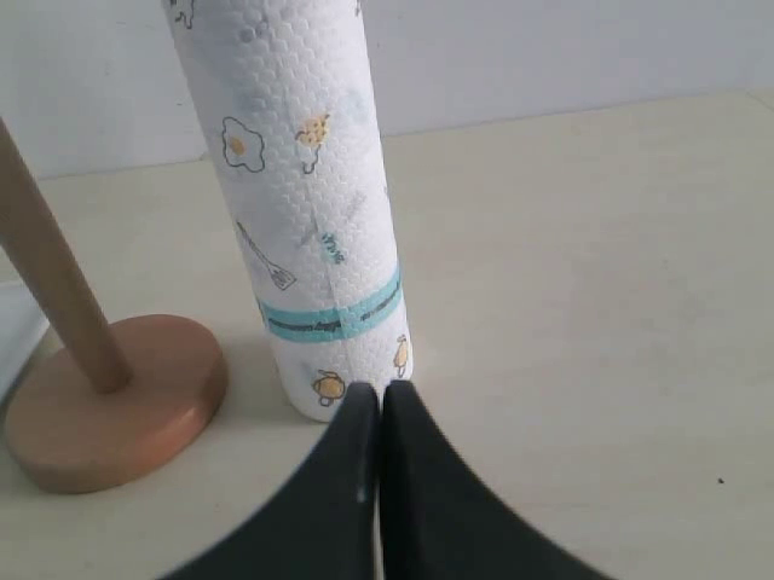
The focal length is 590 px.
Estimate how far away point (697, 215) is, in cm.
47.0
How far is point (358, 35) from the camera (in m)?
0.255
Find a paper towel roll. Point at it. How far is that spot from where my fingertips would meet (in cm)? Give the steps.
Where the fingertips would meet: pixel (382, 422), depth ≈ 12.0 cm
Paper towel roll: pixel (278, 73), depth ≈ 23.6 cm
Ahead = object depth - fingertip depth = 23.6 - 12.0 = 11.6 cm
Right of the fingertips ≈ -4.1 cm
Down from the fingertips ≈ -10.8 cm
Distance = √(ahead² + right² + down²) = √(11.6² + (-4.1)² + (-10.8)²) = 16.4 cm
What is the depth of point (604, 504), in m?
0.283
